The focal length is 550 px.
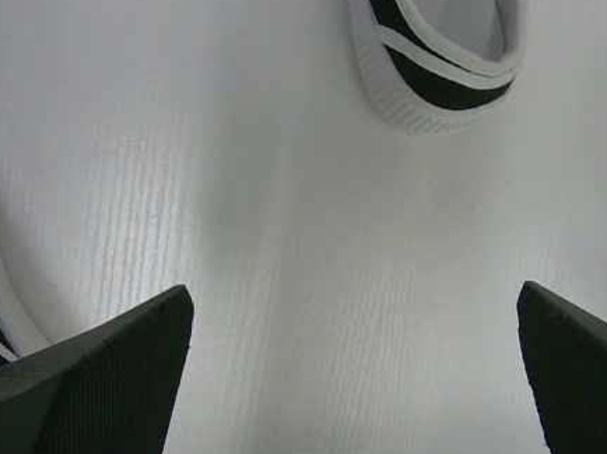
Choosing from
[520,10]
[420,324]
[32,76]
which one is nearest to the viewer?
[520,10]

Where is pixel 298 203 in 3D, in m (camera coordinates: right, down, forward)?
(-0.002, -0.013, 0.297)

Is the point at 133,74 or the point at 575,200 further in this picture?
the point at 575,200

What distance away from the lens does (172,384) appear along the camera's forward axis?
137 mm

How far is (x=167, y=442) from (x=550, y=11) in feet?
1.059

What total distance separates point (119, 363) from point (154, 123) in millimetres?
196

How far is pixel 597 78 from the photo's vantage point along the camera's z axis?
31.2 centimetres

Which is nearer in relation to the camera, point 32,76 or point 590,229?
point 32,76

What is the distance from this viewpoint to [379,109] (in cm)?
28.4

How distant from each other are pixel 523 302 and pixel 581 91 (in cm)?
22.7

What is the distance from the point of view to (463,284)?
1.029 feet

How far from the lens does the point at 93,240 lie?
0.285 meters

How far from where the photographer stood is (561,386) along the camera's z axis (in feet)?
0.363

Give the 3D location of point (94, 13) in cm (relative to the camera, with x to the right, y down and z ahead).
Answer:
(-10.1, -10.4, 27.5)

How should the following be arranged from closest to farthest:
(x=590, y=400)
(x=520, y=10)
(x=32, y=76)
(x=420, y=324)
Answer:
1. (x=590, y=400)
2. (x=520, y=10)
3. (x=32, y=76)
4. (x=420, y=324)

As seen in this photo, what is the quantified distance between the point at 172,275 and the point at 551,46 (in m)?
0.250

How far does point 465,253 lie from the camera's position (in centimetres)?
31.2

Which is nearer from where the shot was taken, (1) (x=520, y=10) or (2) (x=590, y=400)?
(2) (x=590, y=400)

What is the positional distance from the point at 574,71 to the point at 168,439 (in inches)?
12.21

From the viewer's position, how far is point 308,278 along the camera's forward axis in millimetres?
301

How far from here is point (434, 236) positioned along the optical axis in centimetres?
30.8

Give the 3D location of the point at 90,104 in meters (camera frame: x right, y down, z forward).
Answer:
(-0.104, -0.060, 0.279)

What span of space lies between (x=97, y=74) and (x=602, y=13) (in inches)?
11.20
